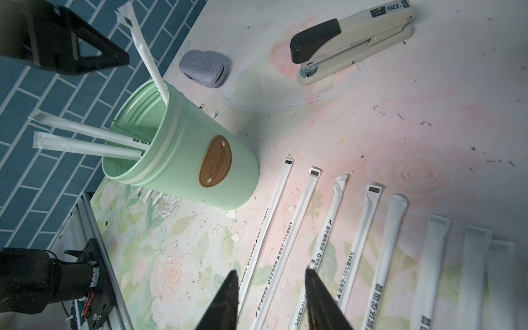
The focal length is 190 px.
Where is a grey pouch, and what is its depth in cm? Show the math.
Location: (203, 67)
Edge pixels: (196, 81), (212, 53)
Size in the image = sqrt((212 - 196)**2 + (81 - 53)**2) = 32 px
Actual size ~ 6.8 cm
Distance from the camera = focal length * actual size / size in the image = 190 * 6.8 / 32 = 40.4 cm
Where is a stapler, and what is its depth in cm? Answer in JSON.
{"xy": [352, 36], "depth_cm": 24.0}
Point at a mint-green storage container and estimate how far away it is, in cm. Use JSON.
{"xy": [183, 159], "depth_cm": 17.8}
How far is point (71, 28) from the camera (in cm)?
18.6
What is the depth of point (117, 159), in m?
0.210
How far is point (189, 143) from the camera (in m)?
0.180
